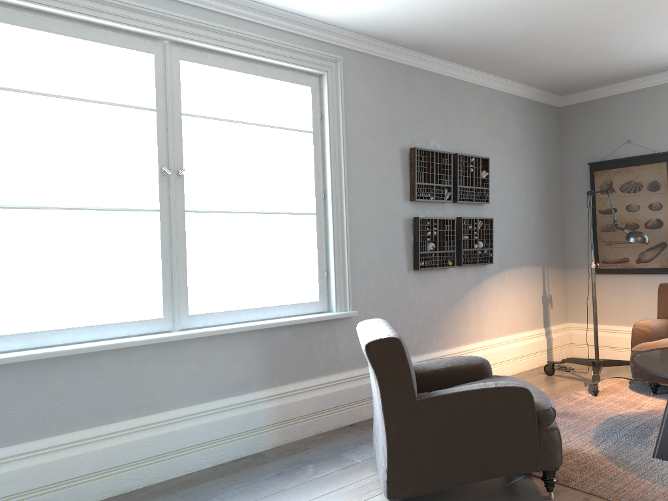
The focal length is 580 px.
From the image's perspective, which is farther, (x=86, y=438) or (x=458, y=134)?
(x=458, y=134)

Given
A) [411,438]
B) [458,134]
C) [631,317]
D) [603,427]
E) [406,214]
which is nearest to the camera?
[411,438]

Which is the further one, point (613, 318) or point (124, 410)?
point (613, 318)

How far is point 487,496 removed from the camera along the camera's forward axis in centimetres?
275

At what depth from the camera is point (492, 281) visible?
17.2 feet

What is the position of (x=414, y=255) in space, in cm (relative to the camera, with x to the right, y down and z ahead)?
(63, 7, 453)

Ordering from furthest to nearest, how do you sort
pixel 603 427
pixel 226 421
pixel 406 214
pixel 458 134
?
pixel 458 134 → pixel 406 214 → pixel 603 427 → pixel 226 421

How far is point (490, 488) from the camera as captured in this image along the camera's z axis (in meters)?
2.84

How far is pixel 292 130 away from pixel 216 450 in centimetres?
205

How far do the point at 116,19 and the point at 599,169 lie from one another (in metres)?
4.74

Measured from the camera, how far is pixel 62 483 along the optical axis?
276cm

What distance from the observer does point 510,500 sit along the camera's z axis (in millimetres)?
2699

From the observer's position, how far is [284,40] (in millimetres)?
3777

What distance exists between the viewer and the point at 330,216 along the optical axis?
399 centimetres

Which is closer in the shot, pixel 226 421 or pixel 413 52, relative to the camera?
pixel 226 421

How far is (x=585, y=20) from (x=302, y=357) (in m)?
3.04

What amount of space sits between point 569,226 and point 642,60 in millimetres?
1803

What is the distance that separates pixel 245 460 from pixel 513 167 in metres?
3.72

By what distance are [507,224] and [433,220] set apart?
1193 mm

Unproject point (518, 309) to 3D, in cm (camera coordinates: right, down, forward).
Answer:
(176, 60, 552)

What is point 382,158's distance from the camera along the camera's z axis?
4353 millimetres

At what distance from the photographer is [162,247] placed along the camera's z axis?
127 inches

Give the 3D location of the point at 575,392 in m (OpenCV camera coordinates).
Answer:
(1.85, 1.12, 4.44)
